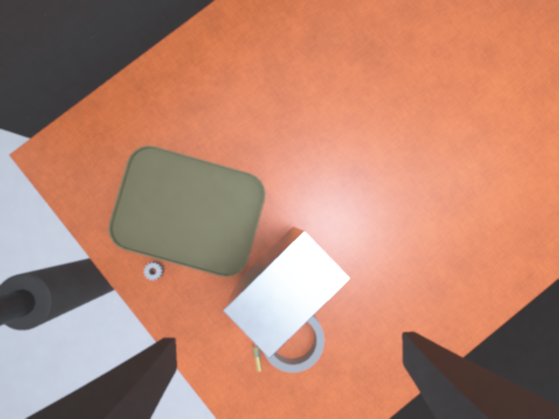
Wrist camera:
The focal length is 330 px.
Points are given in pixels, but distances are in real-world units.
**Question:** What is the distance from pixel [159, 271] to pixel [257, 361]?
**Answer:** about 21.6 cm

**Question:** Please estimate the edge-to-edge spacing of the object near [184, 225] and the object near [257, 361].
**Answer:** about 11.7 cm

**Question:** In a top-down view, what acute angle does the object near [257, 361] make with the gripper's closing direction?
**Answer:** about 82°

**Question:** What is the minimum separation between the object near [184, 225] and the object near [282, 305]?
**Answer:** about 0.7 cm

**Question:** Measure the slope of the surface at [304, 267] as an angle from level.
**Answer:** about 0°

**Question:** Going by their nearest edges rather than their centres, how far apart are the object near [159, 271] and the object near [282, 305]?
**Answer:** about 12.2 cm

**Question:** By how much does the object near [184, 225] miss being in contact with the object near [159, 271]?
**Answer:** about 0.5 cm

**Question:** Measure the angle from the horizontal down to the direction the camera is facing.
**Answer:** about 88°

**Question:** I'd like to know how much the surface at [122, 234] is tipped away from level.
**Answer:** about 0°

